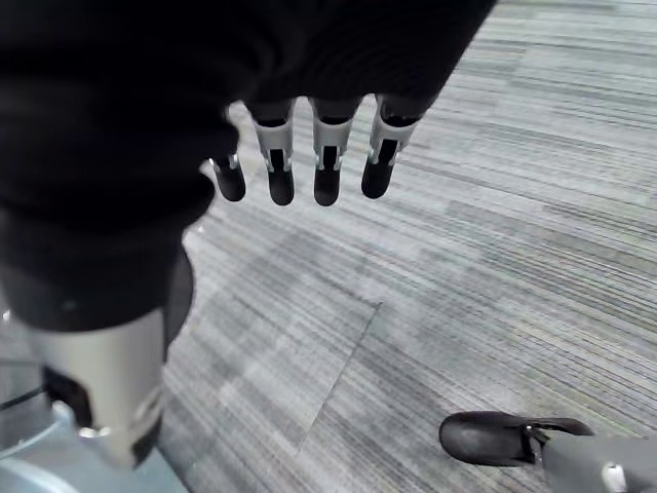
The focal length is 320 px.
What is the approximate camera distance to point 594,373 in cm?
42.8

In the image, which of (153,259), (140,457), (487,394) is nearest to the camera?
(153,259)

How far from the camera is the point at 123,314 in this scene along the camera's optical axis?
72 millimetres

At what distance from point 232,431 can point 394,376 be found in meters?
0.324

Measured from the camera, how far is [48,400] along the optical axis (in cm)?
9.9

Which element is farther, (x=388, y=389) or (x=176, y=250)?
(x=388, y=389)

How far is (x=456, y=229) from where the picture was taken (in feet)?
1.812

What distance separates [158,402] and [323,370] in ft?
1.591

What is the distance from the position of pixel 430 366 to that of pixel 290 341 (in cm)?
25.4

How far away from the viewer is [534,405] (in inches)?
17.34

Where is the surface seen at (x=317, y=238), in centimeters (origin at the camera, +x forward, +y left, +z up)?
(65.9, 0.8, 5.4)

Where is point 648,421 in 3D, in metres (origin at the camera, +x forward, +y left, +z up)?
(0.386, -0.399, -0.191)

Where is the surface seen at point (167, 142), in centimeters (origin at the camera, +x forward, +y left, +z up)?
(5.8, 2.8, 2.2)

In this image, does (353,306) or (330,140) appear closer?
(330,140)

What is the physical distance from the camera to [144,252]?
6.7cm

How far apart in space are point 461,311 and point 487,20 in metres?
0.656

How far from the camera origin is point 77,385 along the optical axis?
79mm

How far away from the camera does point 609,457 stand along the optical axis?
22.1 cm

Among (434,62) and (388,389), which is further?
(388,389)

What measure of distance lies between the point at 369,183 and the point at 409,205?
45.8 cm

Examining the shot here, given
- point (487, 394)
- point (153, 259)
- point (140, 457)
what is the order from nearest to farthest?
point (153, 259) → point (140, 457) → point (487, 394)

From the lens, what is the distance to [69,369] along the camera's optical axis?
0.245 feet

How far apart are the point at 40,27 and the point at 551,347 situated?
56.6cm
